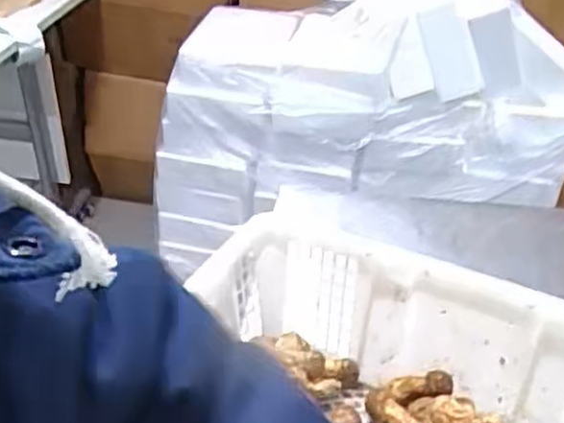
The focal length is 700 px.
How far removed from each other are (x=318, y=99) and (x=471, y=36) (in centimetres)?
34.8

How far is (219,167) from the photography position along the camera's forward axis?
1707 mm

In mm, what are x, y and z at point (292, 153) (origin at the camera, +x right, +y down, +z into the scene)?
(25, -134, 1628)

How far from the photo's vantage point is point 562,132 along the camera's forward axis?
1.50 m

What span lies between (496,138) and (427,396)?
967mm

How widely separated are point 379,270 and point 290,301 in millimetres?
132

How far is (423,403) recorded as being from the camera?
2.304 ft

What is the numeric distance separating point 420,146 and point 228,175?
1.519ft

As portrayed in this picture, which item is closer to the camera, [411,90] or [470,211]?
[470,211]

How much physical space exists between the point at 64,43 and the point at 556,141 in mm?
1405

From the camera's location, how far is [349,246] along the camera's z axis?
28.49 inches

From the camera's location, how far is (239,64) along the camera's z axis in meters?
1.61

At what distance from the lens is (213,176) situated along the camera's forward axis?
5.672 feet

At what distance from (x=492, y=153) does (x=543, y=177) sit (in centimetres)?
14.0

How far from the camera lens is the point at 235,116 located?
1.62 m

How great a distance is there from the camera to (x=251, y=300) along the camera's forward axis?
77.4cm

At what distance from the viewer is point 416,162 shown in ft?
5.23

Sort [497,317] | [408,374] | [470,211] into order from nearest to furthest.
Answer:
[497,317]
[408,374]
[470,211]

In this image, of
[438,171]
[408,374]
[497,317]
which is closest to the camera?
[497,317]

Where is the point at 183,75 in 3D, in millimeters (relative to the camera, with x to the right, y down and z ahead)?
(-241, -335, 1717)

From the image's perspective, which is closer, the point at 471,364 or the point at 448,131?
the point at 471,364

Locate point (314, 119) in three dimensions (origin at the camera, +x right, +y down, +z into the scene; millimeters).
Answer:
(73, -207, 1571)

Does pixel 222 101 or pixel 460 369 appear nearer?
pixel 460 369
